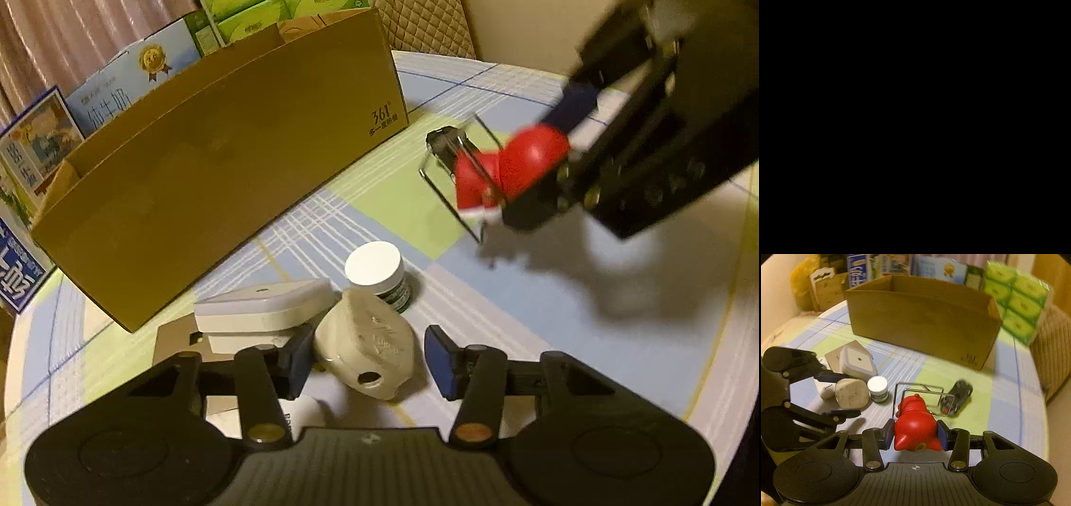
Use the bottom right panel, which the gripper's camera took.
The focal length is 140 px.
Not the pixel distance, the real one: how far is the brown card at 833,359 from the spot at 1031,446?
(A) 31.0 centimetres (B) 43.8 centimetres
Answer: (B) 43.8 centimetres
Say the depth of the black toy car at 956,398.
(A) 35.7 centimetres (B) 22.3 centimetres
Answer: (B) 22.3 centimetres
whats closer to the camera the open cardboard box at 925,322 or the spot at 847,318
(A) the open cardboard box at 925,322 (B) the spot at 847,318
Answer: (A) the open cardboard box at 925,322
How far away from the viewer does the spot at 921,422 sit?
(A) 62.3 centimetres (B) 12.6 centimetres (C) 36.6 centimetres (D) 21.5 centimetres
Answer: (B) 12.6 centimetres
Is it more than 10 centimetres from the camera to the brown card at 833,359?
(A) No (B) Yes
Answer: (B) Yes
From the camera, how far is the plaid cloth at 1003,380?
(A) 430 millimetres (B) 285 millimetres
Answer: (B) 285 millimetres
